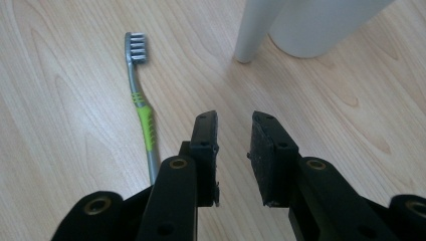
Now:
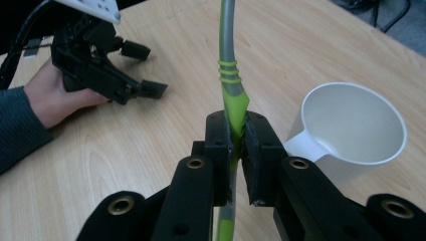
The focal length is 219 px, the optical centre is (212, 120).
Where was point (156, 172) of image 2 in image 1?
[109, 25]
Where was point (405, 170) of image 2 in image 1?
[400, 40]
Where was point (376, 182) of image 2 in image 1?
[366, 51]
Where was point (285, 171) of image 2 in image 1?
on the gripper
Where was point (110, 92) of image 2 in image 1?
moved
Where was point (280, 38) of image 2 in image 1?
out of view
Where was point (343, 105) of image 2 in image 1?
out of view
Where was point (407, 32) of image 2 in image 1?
out of view
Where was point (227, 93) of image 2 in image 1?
moved
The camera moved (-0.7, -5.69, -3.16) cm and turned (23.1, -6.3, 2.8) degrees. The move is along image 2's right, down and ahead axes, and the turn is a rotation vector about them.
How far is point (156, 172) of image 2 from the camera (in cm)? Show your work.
Same point in image 1: (109, 25)
Lens distortion: small
Without the rotation = (109, 25) rotated by (-23.1, 6.3, -2.8) degrees = (142, 124)
Parallax in y = 124 - 172 = -48 px
Pixels from centre = 124 - 120 = 4 px
Depth = (focal length * move down - pixels from centre * move ahead) / parallax = (219 * (-5.69) - 4 * (-3.16)) / (-48) = (-1246.11 - (-12.64)) / (-48) = -1233.47 / (-48) = 25.7 cm
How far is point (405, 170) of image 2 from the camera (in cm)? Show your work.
Same point in image 1: (400, 40)
Lens distortion: small
Without the rotation = (400, 40) rotated by (-23.1, 6.3, -2.8) degrees = (428, 119)
Parallax in y = 119 - 170 = -51 px
Pixels from centre = 119 - 120 = -1 px
Depth = (focal length * move down - pixels from centre * move ahead) / parallax = (219 * (-5.69) - (-1) * (-3.16)) / (-51) = (-1246.11 - 3.16) / (-51) = -1249.27 / (-51) = 24.5 cm
